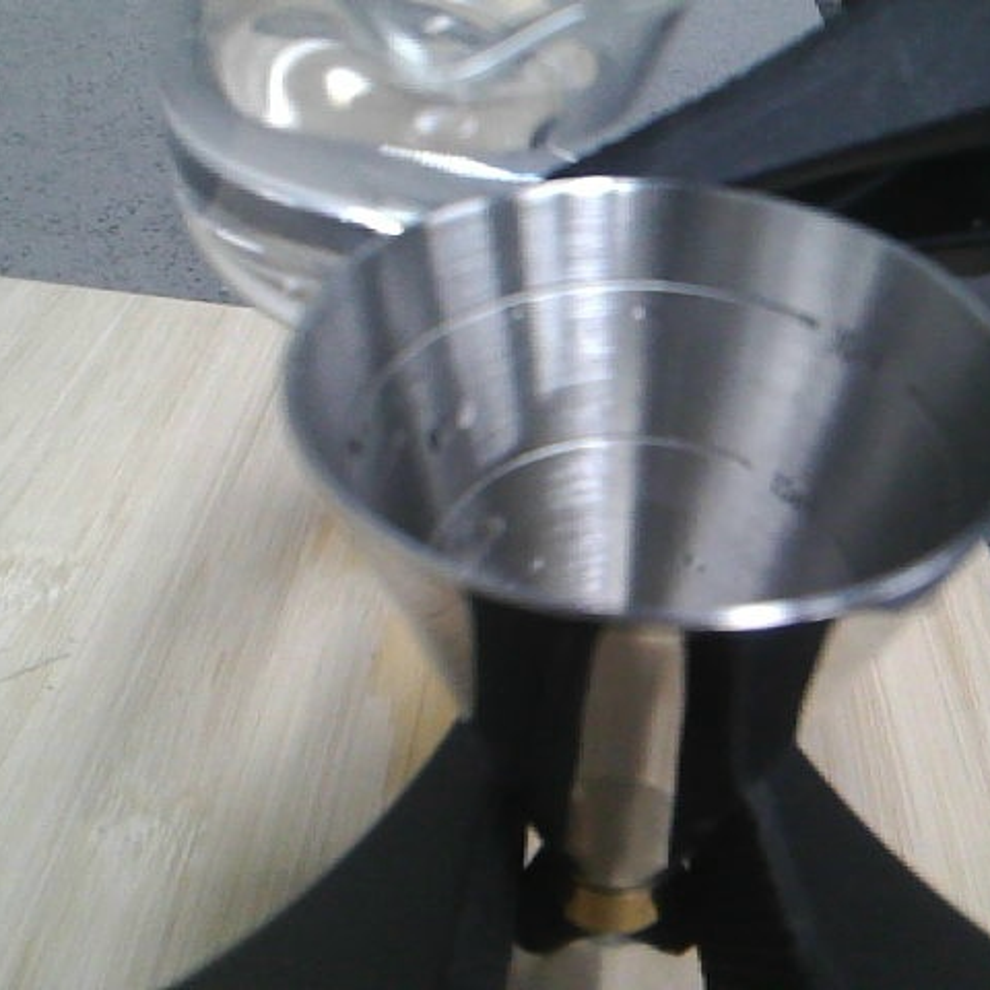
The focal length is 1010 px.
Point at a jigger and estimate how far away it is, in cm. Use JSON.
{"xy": [634, 432], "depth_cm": 10.6}
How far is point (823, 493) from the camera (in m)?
0.099
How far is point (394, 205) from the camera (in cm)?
11.5
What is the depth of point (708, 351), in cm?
9.7
